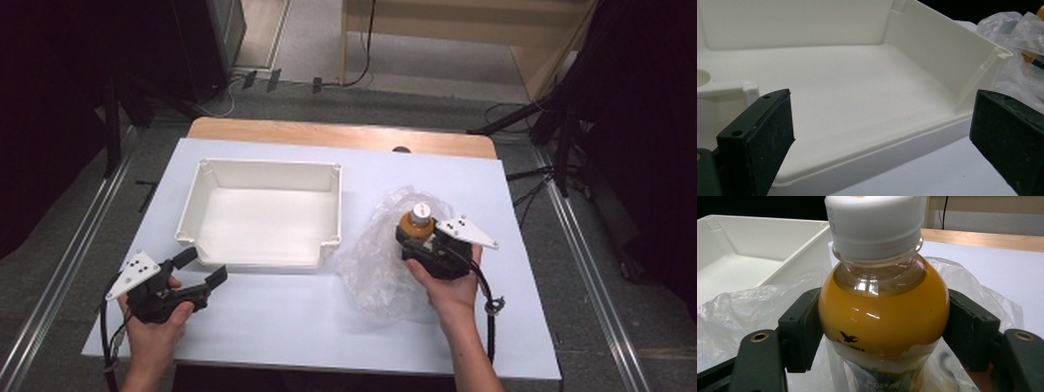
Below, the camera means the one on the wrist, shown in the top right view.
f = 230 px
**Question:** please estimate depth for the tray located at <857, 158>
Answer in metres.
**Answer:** 0.158 m.

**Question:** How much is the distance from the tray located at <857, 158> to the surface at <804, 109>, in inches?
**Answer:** 3.5 in.

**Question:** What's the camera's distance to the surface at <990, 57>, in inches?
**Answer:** 10.4 in.

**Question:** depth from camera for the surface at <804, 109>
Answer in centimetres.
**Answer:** 22.2 cm.

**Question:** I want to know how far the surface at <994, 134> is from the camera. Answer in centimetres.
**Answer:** 8.9 cm.

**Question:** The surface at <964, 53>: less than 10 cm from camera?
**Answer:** No.

